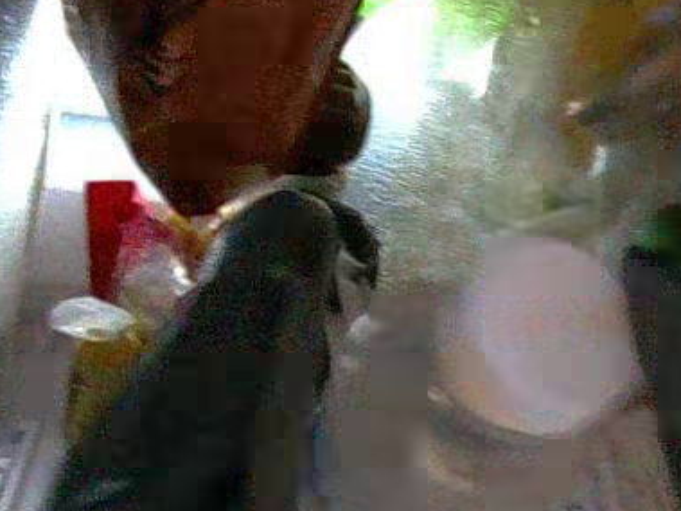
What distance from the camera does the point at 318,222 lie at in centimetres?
8.8

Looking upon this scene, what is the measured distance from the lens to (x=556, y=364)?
0.304 feet

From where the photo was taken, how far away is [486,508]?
110mm

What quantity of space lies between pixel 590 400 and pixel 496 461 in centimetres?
2.0

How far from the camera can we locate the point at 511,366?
0.094 meters

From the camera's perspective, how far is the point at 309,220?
87mm

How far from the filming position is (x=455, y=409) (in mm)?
99

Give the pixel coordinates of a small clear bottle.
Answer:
(527, 355)

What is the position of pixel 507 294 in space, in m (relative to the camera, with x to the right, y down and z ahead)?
(0.022, 0.005, 0.095)

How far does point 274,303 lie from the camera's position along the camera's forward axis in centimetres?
7.6

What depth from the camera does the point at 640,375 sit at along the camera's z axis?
0.090 metres

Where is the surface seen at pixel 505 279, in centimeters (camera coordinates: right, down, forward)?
(2.2, 0.3, 9.6)
